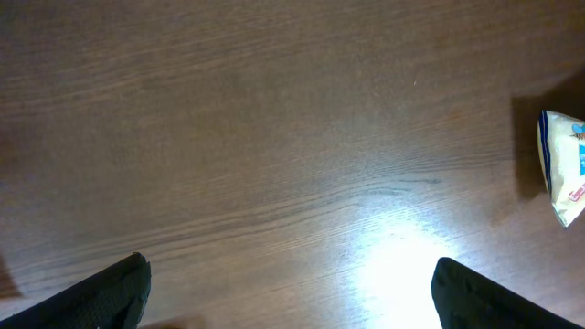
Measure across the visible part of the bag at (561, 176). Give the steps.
Real size: about 12.6 cm
Opposite edges: (561, 114), (561, 224)
Size in pixels = 224 - 114 = 110 px
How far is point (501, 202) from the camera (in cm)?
35.4
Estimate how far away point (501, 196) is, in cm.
35.3
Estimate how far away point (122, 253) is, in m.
0.301
